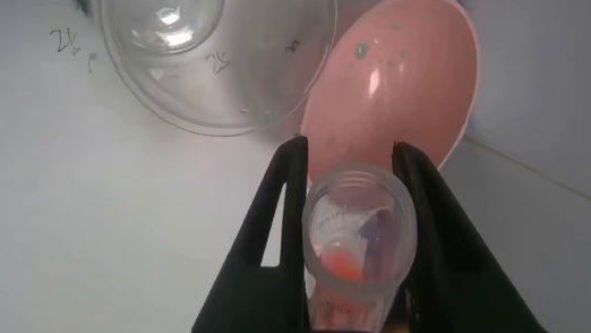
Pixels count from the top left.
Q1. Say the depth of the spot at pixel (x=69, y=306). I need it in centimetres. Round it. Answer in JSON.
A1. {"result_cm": 26}

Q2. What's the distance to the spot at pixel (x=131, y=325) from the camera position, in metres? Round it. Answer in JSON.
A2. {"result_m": 0.30}

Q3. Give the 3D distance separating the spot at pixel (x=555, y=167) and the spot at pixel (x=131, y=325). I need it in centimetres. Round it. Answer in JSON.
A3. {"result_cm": 41}

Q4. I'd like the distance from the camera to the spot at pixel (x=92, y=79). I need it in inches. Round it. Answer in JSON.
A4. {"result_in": 8}

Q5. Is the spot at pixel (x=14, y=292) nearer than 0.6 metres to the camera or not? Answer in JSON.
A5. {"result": true}

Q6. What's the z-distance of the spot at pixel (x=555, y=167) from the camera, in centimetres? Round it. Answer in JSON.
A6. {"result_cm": 35}

